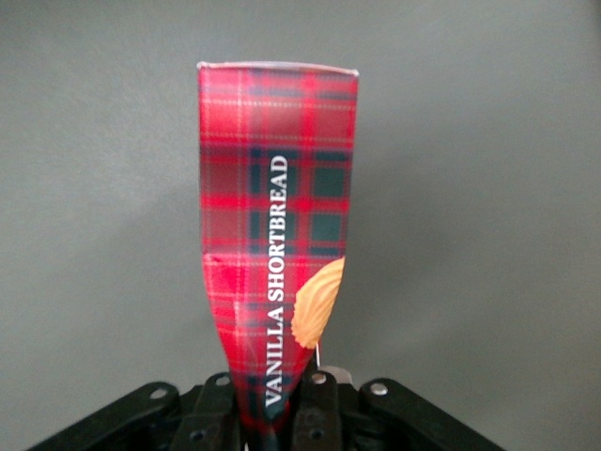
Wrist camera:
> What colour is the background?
Grey
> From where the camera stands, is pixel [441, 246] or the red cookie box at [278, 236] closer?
The red cookie box at [278, 236].
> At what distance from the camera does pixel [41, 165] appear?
263 millimeters.
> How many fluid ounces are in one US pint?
There are 16 US fluid ounces in one US pint.
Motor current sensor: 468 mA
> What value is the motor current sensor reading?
468 mA
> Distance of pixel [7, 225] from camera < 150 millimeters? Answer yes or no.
No.
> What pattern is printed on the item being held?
It has a tartan pattern of crossing stripes and squares.
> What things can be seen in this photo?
A pack of vanilla shortbread and the gripper jaws at the bottom are in view.
